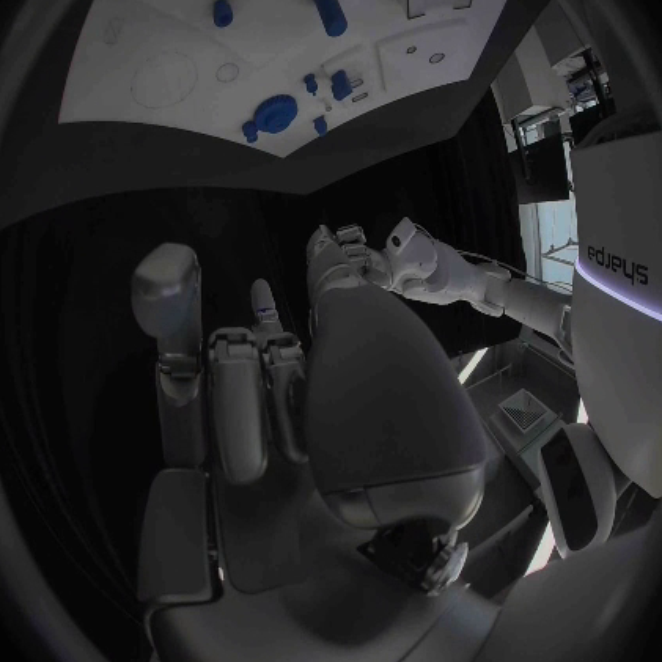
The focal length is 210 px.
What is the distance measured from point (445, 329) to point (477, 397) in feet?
4.66

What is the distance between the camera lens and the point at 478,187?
1136 millimetres

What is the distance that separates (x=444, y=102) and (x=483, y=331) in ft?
4.47

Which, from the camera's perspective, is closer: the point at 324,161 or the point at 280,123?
the point at 280,123

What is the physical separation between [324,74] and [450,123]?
1.492ft

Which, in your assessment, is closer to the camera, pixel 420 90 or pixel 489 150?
pixel 420 90

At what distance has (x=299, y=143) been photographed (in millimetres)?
343

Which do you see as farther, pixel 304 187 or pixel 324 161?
pixel 304 187

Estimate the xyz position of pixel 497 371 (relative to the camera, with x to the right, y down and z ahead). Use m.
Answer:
(2.245, 0.476, 2.345)

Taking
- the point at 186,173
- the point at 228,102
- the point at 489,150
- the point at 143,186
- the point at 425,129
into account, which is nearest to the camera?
the point at 228,102

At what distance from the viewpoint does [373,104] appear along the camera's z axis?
10.74 inches

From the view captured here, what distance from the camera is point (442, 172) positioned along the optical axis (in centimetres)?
120.0

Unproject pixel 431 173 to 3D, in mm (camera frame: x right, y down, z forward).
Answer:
(713, -858, 1212)

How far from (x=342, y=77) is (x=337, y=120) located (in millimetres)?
148

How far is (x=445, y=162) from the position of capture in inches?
45.90

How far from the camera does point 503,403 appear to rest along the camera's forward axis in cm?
207.6

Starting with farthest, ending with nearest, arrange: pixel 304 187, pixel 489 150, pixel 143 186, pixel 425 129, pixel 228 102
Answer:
pixel 489 150 > pixel 304 187 > pixel 425 129 > pixel 143 186 > pixel 228 102

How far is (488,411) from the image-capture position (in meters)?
2.05

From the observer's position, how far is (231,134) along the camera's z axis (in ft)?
0.74

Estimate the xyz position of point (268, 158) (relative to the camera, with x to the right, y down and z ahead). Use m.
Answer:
(-0.125, -0.278, 0.355)

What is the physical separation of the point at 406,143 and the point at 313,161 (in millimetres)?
311

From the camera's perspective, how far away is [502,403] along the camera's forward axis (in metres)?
2.08

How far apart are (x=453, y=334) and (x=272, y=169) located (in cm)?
143.2
